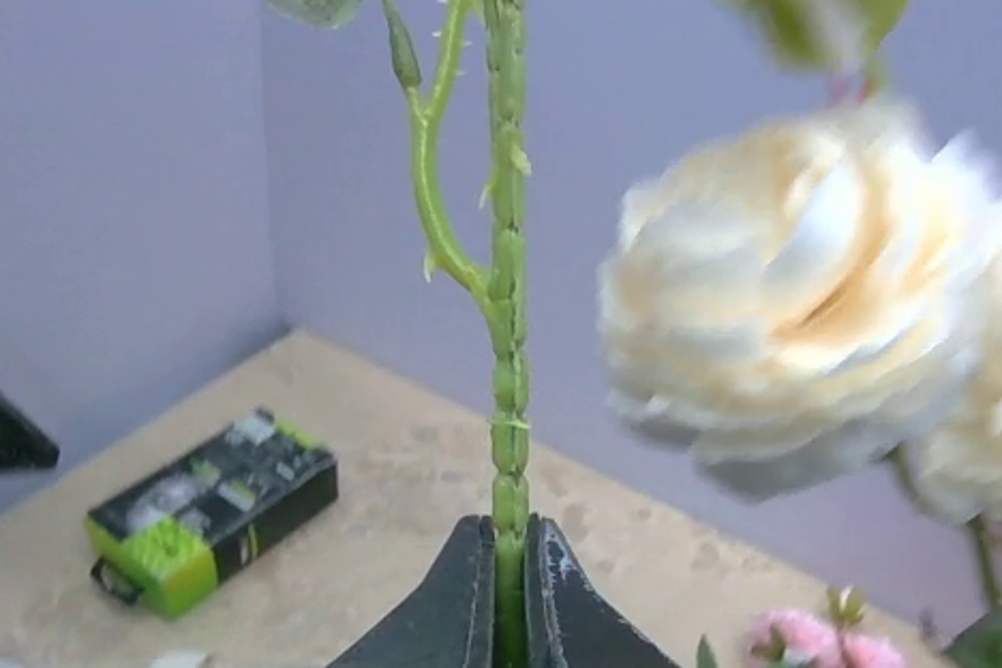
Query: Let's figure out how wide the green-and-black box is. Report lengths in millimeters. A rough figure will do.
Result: 108 mm
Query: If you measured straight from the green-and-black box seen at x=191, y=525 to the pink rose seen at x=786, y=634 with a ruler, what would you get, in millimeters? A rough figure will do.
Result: 464 mm
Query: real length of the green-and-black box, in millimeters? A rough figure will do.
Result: 203 mm
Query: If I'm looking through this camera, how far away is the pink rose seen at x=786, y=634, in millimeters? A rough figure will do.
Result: 633 mm
